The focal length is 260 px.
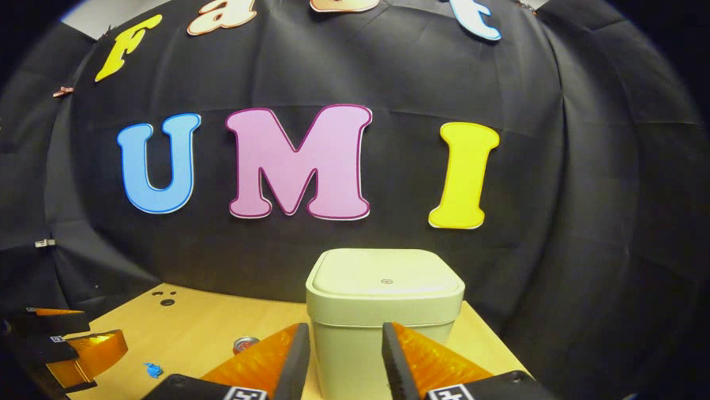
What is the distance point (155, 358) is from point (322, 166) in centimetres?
66.5

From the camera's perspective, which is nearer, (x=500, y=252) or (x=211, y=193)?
(x=211, y=193)

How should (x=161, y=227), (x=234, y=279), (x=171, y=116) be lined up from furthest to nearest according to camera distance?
(x=234, y=279), (x=161, y=227), (x=171, y=116)

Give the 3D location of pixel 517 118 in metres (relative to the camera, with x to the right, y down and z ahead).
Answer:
(0.440, -0.259, 0.550)

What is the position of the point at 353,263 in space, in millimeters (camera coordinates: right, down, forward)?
(-2, 107, 367)

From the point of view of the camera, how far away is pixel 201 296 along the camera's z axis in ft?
2.264

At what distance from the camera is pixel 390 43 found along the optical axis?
1.703 feet

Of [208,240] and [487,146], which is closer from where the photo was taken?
[487,146]

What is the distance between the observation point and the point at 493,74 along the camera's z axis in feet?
1.743

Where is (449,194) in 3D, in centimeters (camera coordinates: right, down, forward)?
(23.4, -1.7, 59.7)

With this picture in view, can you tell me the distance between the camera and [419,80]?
538 millimetres

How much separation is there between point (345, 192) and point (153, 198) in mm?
541

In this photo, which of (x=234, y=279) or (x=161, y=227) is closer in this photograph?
(x=161, y=227)

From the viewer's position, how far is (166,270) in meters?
0.680

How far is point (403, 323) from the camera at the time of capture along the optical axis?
9.92 inches

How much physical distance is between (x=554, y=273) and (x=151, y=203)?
1180mm

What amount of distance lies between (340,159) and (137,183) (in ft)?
1.918

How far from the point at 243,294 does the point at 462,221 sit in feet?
2.322

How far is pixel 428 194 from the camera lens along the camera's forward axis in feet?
1.968

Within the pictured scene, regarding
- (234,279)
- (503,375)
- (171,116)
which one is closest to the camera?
(503,375)

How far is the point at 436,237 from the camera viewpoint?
0.627 metres

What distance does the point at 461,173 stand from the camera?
0.582 meters

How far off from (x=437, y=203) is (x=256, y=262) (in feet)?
1.708
